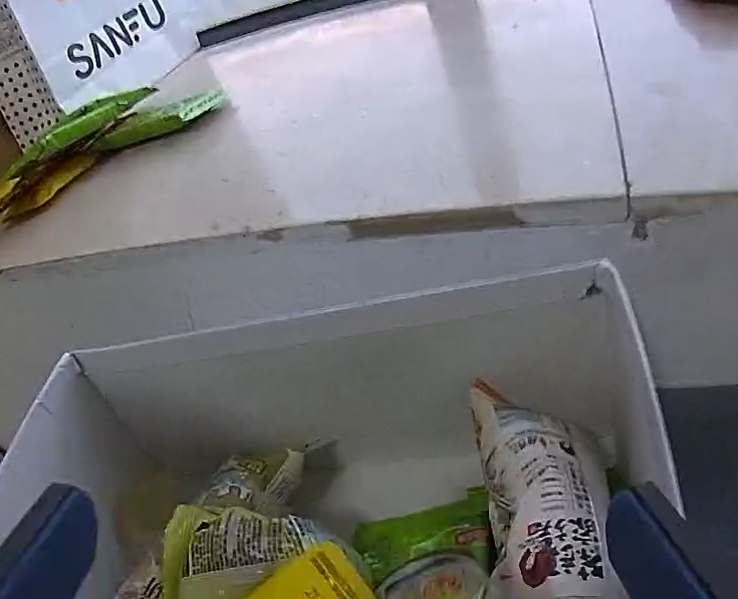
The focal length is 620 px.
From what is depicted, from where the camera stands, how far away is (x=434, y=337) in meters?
0.279

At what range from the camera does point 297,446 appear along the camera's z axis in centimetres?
33.2

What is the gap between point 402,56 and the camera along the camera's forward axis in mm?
512

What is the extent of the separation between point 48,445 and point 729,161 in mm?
376

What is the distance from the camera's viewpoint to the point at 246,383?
1.022 ft

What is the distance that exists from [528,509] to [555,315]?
87 millimetres

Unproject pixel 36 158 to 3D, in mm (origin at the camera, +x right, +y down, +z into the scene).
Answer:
(-298, -130, 490)

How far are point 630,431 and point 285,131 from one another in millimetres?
327

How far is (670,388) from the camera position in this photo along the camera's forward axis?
0.325m

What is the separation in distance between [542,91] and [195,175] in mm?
252

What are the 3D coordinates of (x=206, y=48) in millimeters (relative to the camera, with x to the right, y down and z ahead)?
(-238, -373, 840)

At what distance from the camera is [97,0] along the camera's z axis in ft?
2.176

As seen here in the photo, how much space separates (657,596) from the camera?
87 millimetres

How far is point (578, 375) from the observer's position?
0.276 m

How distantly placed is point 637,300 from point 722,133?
10.2cm

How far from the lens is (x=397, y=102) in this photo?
1.396 ft

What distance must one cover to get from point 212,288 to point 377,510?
0.547ft

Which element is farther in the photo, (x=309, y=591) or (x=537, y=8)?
(x=537, y=8)

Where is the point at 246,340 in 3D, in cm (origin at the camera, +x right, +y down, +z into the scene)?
(-5.9, 2.0, 29.5)

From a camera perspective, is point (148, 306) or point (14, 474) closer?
point (14, 474)

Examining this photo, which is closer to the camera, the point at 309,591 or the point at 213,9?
the point at 309,591

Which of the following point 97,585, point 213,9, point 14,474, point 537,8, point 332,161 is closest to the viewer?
point 14,474

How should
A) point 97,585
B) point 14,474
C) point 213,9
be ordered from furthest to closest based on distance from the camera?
point 213,9
point 97,585
point 14,474
